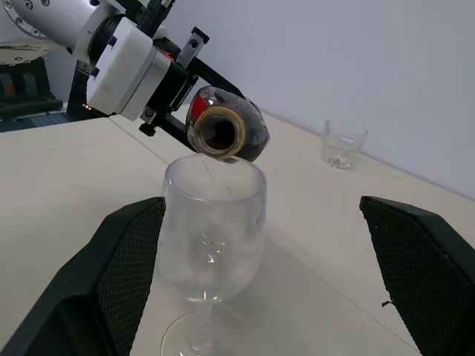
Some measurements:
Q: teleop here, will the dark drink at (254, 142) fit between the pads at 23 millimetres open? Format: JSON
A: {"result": false}
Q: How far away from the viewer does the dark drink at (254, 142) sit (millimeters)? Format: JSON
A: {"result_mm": 177}
